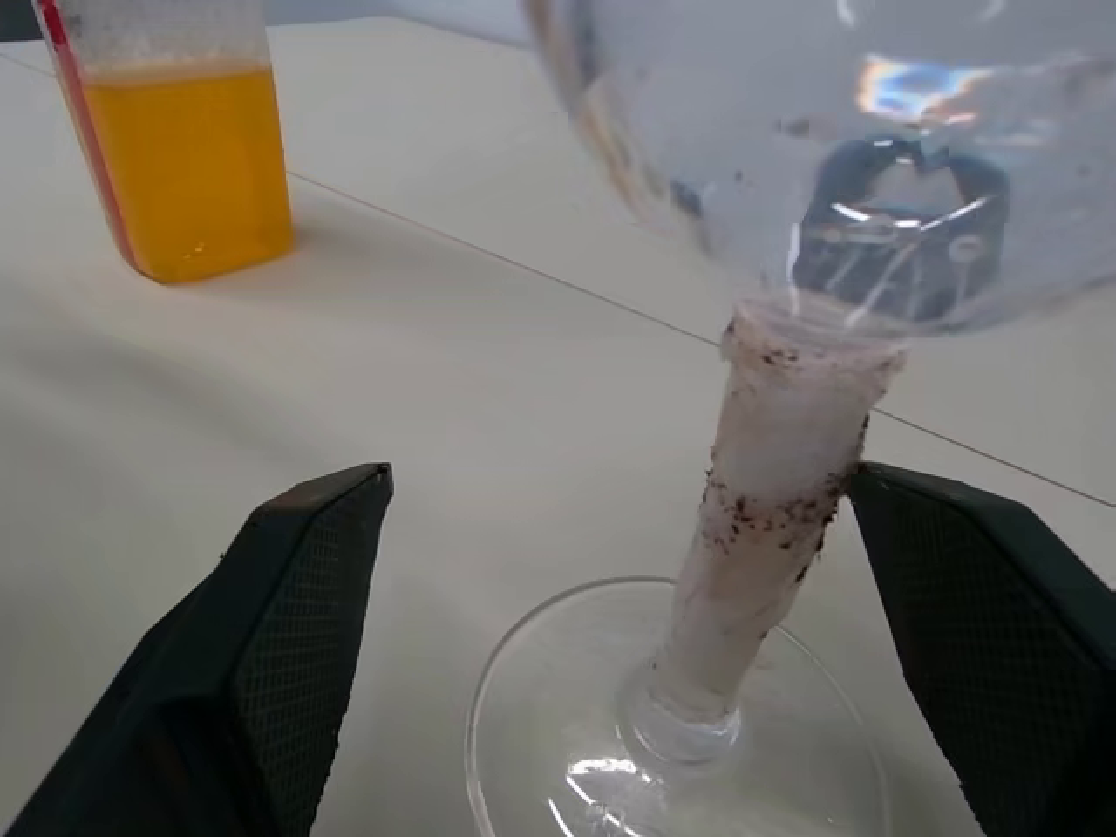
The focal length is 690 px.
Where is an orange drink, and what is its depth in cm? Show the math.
Location: (183, 166)
Endpoints: (80, 146), (278, 114)
Span in pixels = √((278 - 80)² + (146 - 114)²) = 201 px
Real span ≈ 5.9 cm
Depth = focal length · real span / span in pixels = 690 · 5.9 / 201 = 20.3 cm
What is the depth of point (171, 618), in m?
0.061
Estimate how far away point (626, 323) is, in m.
0.220
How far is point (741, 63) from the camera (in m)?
0.086
